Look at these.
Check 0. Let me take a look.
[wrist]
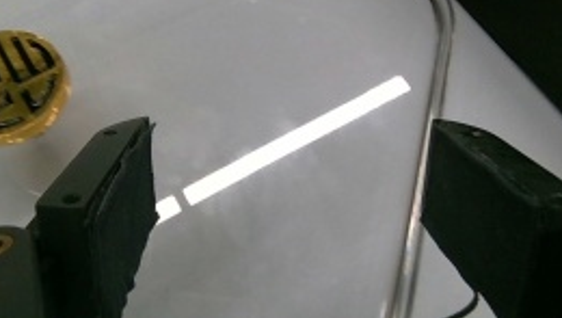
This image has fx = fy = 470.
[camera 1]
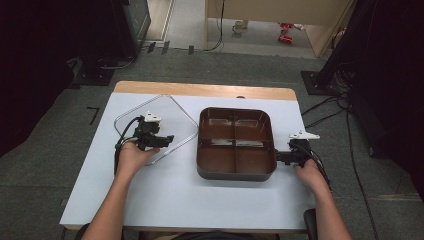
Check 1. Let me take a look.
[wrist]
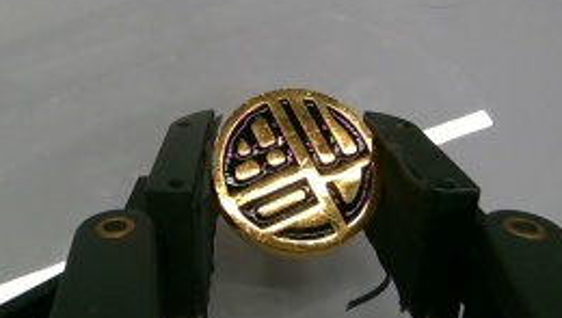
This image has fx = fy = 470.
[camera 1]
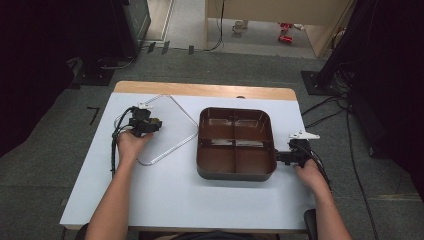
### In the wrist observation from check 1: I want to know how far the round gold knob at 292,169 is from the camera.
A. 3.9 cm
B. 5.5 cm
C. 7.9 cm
C

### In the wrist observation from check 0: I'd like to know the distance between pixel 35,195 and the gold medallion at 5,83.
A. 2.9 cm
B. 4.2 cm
B

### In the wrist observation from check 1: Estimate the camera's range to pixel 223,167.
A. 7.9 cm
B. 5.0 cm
A

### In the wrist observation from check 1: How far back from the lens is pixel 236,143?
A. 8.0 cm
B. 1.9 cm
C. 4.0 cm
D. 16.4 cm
A

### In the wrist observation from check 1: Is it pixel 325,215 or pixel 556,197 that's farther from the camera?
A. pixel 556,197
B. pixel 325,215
A

